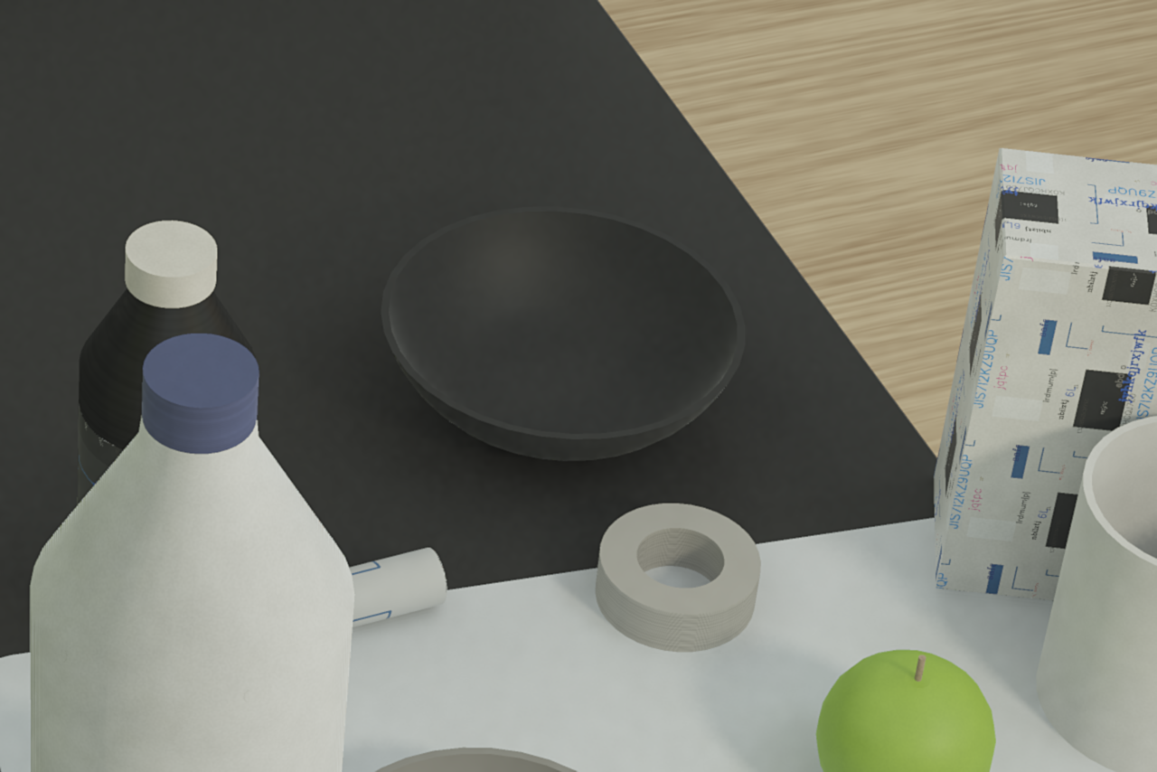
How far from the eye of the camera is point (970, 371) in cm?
139.0

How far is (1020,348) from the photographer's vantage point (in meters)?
1.351

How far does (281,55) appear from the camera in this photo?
164.6 cm

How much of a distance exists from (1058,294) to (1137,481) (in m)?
0.084

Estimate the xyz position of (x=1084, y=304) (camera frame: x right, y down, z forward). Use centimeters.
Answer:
(17.5, -2.8, 133.7)

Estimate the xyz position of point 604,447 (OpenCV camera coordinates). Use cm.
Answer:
(0.9, 2.3, 142.3)

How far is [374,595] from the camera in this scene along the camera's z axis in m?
1.372

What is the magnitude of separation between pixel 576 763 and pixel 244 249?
0.303m

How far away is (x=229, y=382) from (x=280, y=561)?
5.4 cm

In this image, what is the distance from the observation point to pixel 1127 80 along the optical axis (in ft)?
9.222

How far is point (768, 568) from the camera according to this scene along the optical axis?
142.7cm

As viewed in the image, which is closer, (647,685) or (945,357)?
(647,685)

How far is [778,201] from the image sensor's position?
8.733 ft

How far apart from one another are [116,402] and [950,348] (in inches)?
52.31

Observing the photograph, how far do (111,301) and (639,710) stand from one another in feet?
0.954

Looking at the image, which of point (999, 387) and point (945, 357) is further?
point (945, 357)

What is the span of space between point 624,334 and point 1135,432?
9.38 inches

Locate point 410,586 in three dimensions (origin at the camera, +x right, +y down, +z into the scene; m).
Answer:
(-0.060, 0.071, 1.378)

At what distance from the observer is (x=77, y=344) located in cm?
148.9

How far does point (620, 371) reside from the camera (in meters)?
1.500
